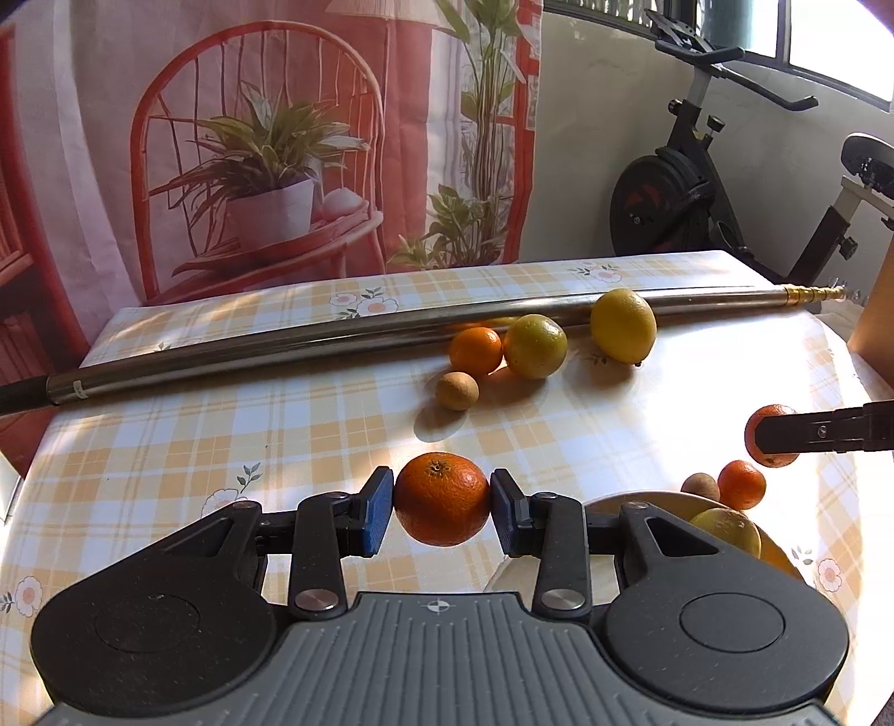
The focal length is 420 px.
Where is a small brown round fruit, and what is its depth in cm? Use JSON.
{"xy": [454, 389], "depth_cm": 26.8}
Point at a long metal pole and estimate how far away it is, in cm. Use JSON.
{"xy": [405, 329], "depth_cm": 31.7}
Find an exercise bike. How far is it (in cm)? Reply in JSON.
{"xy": [669, 200], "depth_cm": 105.5}
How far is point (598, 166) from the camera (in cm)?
130.8
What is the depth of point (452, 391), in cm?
26.8
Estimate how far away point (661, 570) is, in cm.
6.3
